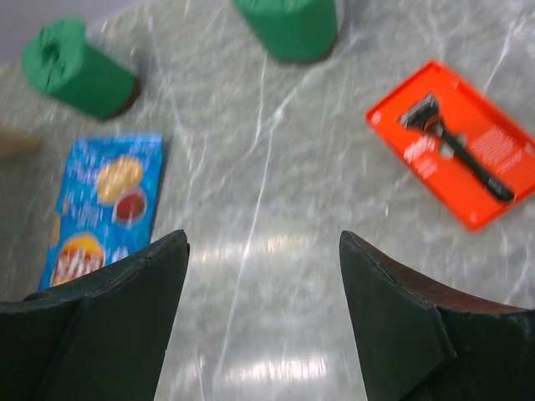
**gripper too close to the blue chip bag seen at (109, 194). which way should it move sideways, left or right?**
Right

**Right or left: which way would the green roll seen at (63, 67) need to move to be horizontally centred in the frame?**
Right

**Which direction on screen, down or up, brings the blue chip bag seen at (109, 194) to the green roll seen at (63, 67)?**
Up

